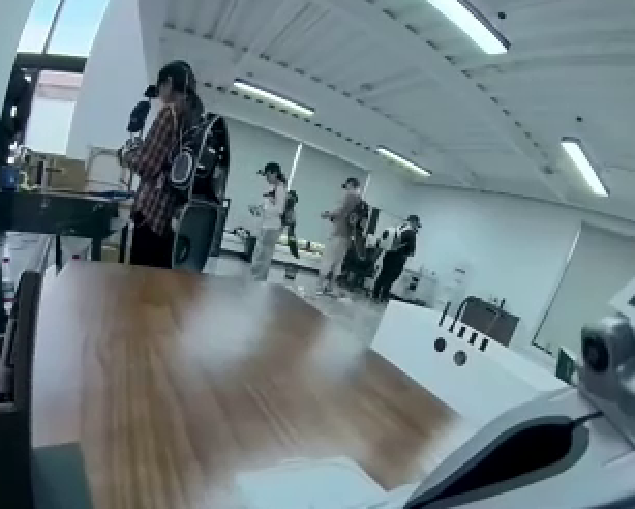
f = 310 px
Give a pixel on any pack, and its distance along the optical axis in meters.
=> x=294, y=489, 0.20 m
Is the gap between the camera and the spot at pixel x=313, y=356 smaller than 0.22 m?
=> Nope
